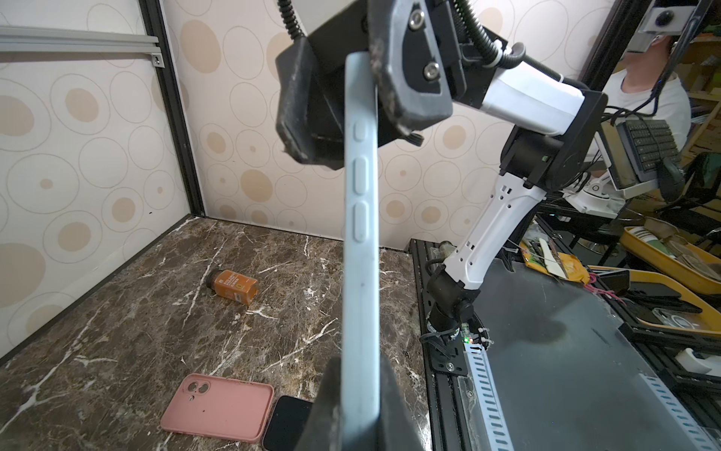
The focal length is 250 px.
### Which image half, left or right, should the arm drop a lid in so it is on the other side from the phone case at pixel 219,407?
Right.

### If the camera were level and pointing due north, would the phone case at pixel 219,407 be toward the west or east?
West.

